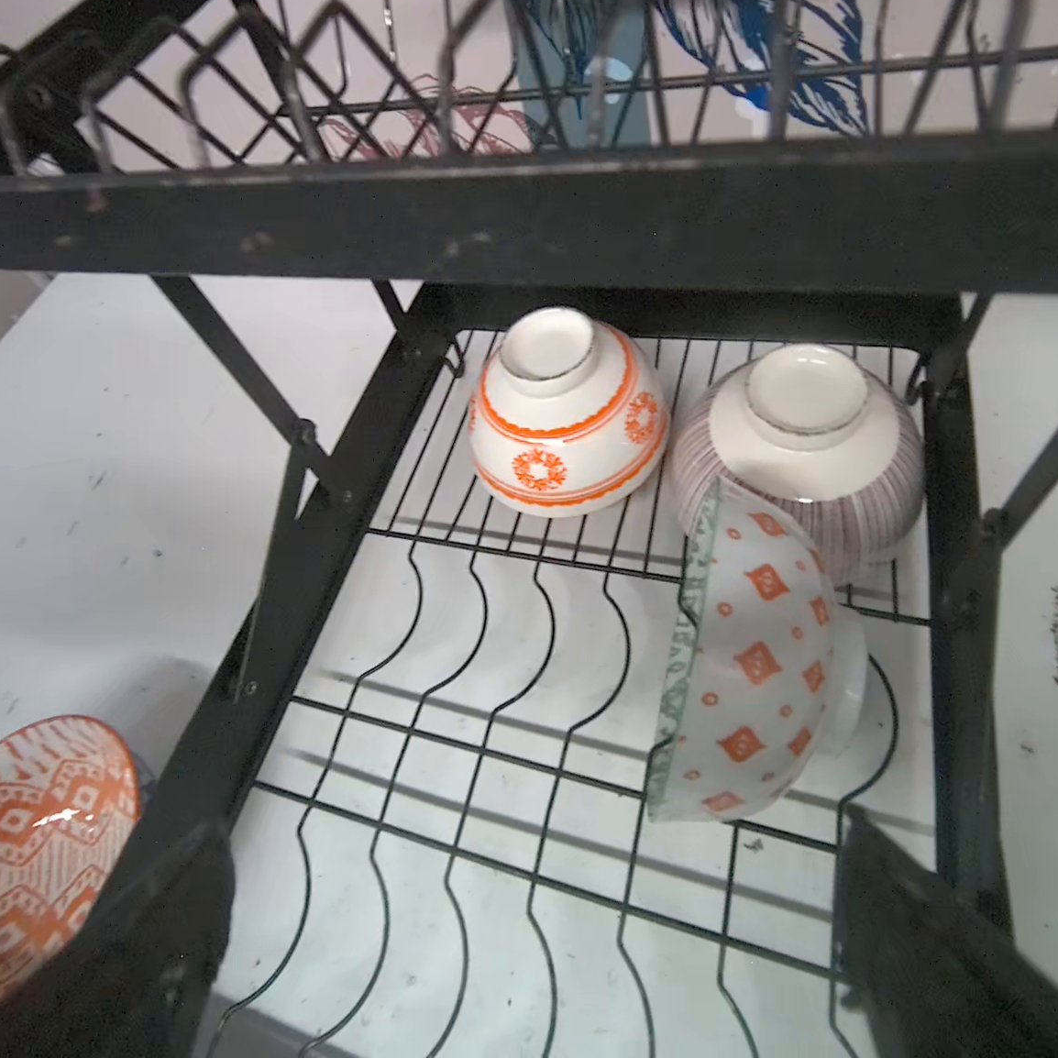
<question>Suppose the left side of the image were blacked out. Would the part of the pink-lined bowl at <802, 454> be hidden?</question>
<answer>No.</answer>
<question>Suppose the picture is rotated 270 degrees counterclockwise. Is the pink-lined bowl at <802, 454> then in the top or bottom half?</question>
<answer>Bottom.</answer>
